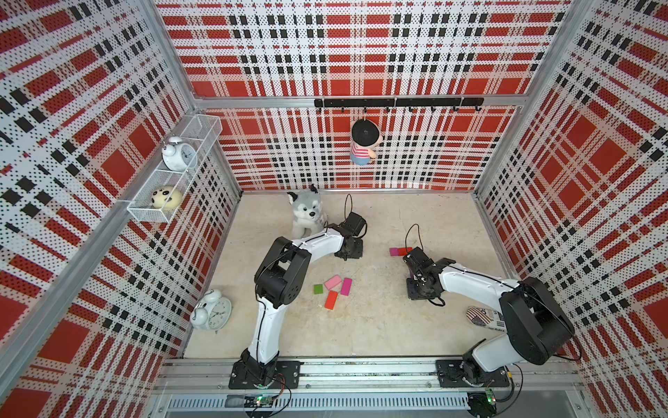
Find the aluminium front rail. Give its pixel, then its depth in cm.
(413, 388), 73.3 cm
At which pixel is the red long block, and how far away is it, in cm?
(332, 296), 90.1 cm
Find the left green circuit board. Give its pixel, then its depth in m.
(262, 400), 0.704 m
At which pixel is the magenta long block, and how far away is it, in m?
(346, 286), 0.934 m
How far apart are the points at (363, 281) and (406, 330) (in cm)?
22.1
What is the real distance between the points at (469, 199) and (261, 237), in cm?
96.6
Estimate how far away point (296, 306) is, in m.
0.89
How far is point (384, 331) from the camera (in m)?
0.83
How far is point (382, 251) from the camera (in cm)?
103.3
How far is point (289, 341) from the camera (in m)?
0.82
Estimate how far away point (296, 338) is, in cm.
81.9
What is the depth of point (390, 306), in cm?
88.9
